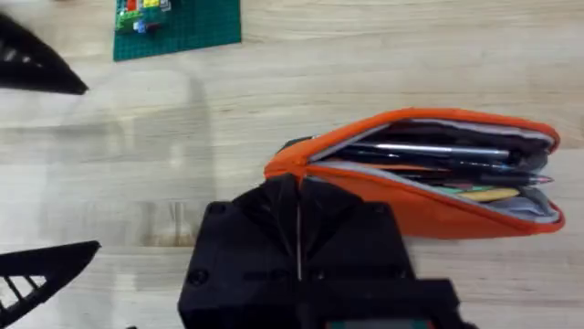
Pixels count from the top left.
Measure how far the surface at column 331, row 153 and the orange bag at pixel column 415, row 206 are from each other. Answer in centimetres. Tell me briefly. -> Somewhere around 7.0cm.
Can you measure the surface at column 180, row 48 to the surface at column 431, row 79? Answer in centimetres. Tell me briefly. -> Around 28.4cm, point to point.
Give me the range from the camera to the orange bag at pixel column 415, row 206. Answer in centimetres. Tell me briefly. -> Its depth is about 23.7cm.
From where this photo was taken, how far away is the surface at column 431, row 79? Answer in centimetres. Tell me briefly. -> Its depth is about 34.3cm.
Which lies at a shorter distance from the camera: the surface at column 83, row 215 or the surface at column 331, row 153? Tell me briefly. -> Going with the surface at column 331, row 153.
